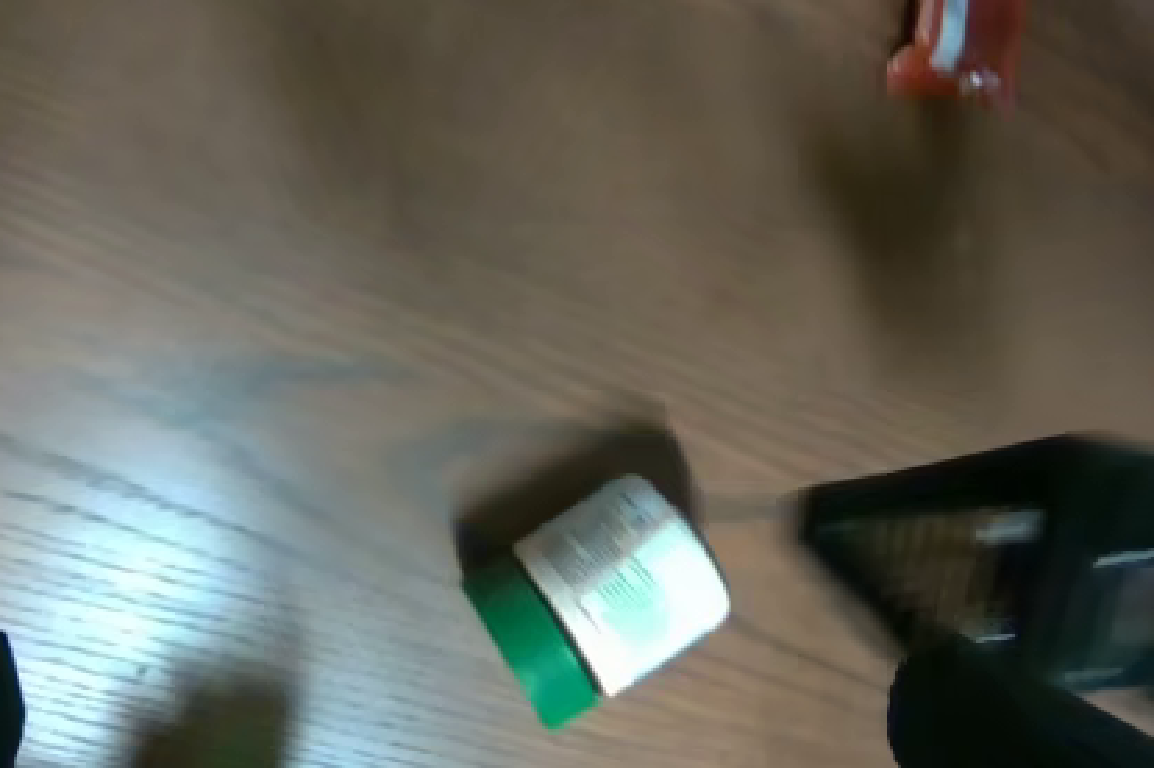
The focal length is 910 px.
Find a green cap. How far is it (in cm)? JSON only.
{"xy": [532, 638], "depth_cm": 31.4}
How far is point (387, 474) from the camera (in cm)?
36.9
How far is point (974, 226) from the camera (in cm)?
40.8
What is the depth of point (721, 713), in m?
0.403
